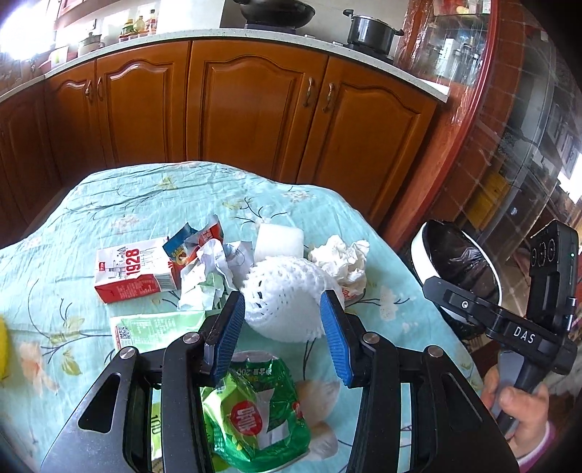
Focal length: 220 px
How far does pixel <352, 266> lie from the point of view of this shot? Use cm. Approximately 21.2 cm
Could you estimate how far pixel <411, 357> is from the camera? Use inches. Approximately 2.6 in
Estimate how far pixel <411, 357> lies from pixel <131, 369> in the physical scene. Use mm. Approximately 102 mm
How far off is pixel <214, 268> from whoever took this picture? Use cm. Approximately 15.6 cm
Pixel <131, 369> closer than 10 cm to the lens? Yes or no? Yes
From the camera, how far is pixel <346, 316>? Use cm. Approximately 9.2 cm
